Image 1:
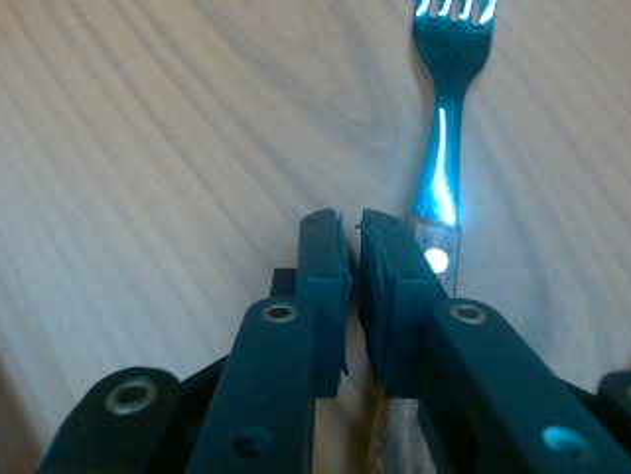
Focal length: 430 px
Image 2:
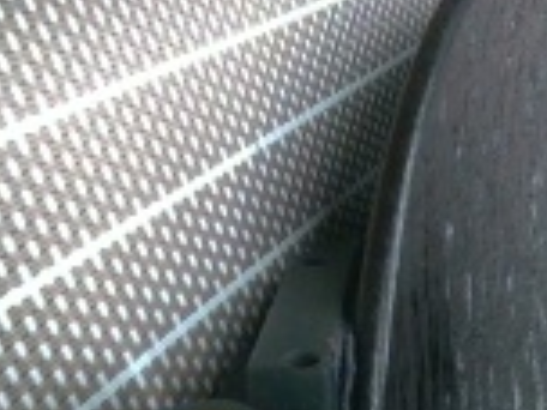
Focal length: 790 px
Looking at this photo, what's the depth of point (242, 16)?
Maybe 104 mm.
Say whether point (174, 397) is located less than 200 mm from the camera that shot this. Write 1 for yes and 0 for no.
1
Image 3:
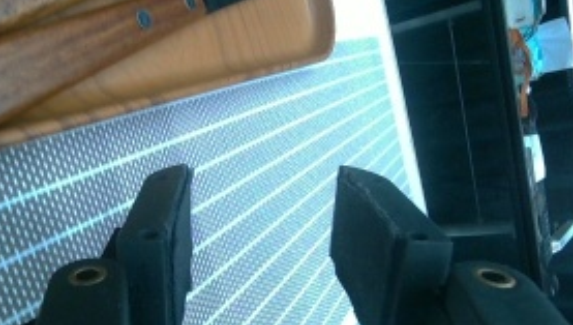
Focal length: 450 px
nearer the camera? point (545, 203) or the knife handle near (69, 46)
The knife handle near (69, 46), I think.
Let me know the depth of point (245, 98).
Point (245, 98) sits about 198 mm away.
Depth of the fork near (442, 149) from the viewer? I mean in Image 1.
117 mm.
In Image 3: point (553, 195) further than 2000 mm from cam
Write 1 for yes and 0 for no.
0
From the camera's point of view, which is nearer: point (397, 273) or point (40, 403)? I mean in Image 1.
Point (397, 273) sits closer.
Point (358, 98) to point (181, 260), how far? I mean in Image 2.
Roughly 45 mm in a straight line.
